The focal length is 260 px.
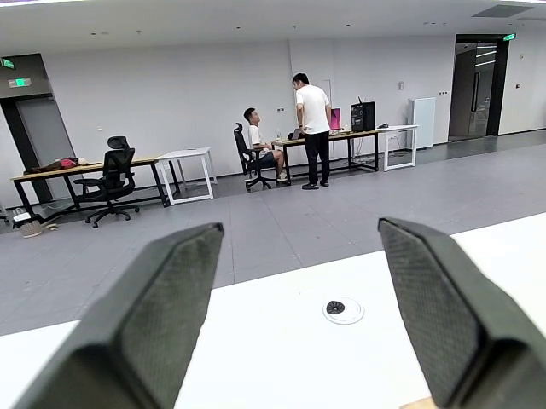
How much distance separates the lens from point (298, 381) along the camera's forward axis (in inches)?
11.24

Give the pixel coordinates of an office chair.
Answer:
(114, 174)

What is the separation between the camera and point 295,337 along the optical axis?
1.121 feet

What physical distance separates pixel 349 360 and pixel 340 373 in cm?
2.1

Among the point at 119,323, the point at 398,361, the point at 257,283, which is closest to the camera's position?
the point at 119,323

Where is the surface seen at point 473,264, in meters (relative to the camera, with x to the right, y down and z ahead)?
(0.045, 0.011, 0.062)

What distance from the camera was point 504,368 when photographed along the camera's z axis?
0.047 metres

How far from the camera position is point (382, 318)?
1.190 feet

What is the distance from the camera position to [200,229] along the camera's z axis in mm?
85

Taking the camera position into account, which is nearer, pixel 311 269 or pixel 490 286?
pixel 490 286

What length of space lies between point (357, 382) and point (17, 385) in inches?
15.89

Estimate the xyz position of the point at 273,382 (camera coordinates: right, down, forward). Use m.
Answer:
(-0.013, 0.183, 0.286)

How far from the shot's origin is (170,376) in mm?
63

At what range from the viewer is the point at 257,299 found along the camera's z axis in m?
0.417

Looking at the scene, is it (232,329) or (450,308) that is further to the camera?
(232,329)

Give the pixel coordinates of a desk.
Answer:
(183, 158)

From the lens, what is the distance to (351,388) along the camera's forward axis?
0.274m

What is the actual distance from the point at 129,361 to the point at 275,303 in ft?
1.221

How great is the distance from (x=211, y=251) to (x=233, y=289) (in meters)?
0.378
